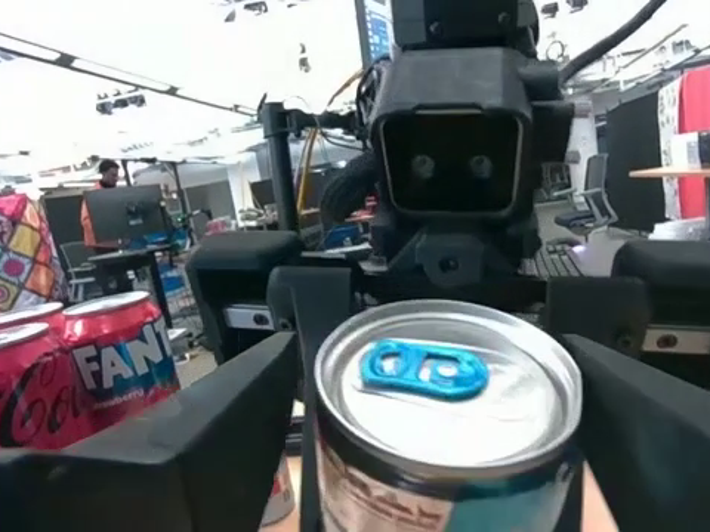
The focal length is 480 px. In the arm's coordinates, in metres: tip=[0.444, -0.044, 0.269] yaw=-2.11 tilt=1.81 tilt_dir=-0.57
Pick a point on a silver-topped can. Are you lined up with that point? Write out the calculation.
Silver-topped can: pixel (447, 382)
Going straight down, the gripper lands at: (428, 354)
Error right in the picture ≈ 0.001 m
Error up in the picture ≈ -0.018 m
Picture right, in the arm's axes = (cos(yaw), sin(yaw)) = (cos(-2.11), sin(-2.11)) = (-0.513, -0.858)
Picture up, in the arm's axes = (-sin(yaw), cos(yaw)) = (0.858, -0.513)
Move = error right · picture right + error up · picture up = 0.001 · (-0.513, -0.858) + (-0.018) · (0.858, -0.513) = (-0.016, 0.008) m
Target = tip + move = (0.444, -0.044) + (-0.016, 0.008) = (0.428, -0.036) m
Distance to move = √((-0.016)² + 0.008²) = 0.018 m
Lined up (within 0.02 m)? 0.018 < 0.02, so yes
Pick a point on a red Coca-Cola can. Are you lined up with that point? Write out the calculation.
Red Coca-Cola can: pixel (3, 393)
Going straight down, the gripper lands at: (428, 354)
Error right in the picture ≈ -0.213 m
Error up in the picture ≈ 0.126 m (measured in the arm's xy plane; from this camera angle, the point appears below the landing spot)
Picture right, in the arm's axes = (cos(yaw), sin(yaw)) = (cos(-2.11), sin(-2.11)) = (-0.513, -0.858)
Picture up, in the arm's axes = (-sin(yaw), cos(yaw)) = (0.858, -0.513)
Move = error right · picture right + error up · picture up = -0.213 · (-0.513, -0.858) + 0.126 · (0.858, -0.513) = (0.217, 0.118) m
Target = tip + move = (0.444, -0.044) + (0.217, 0.118) = (0.661, 0.074) m
Distance to move = √(0.217² + 0.118²) = 0.247 m
Lined up (within 0.02 m)? 0.247 ≥ 0.02, so no
